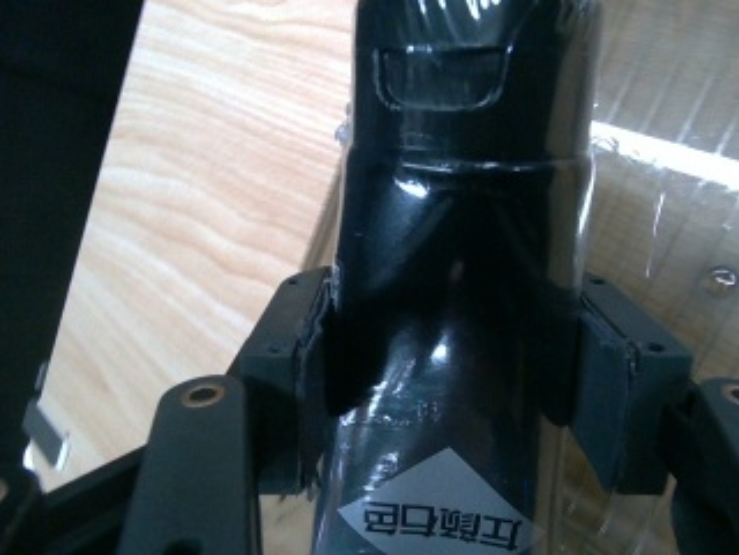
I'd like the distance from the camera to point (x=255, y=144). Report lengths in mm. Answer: around 230mm
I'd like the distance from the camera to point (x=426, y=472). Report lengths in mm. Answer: around 76mm
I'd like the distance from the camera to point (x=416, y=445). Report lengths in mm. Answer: around 77mm
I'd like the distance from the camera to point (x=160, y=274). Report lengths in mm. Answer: around 269mm
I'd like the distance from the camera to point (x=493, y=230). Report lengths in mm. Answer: around 72mm
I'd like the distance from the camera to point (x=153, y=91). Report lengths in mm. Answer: around 271mm
